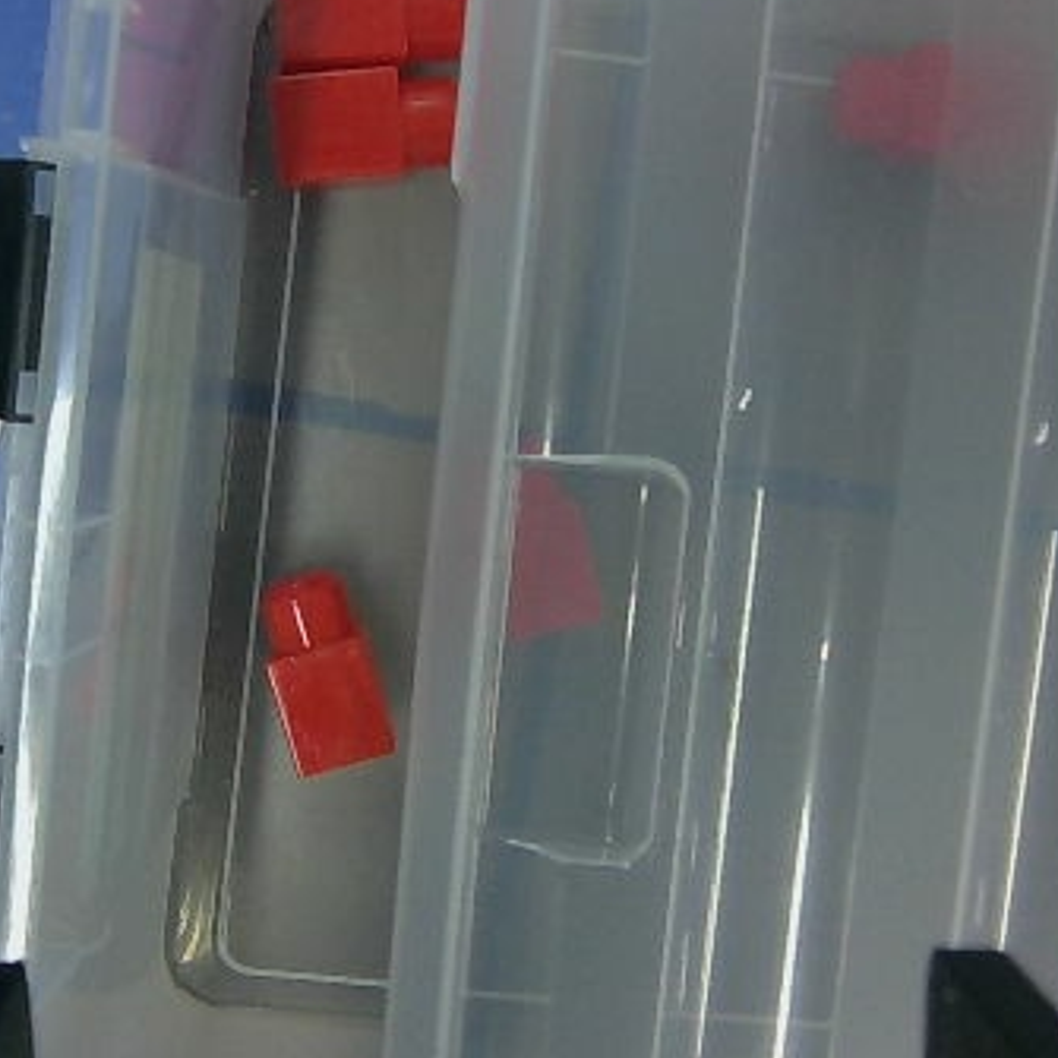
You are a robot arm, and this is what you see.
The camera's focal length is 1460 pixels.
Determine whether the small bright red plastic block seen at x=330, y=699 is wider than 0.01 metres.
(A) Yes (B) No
(A) Yes
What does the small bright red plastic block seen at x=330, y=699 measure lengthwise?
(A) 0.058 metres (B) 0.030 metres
(A) 0.058 metres
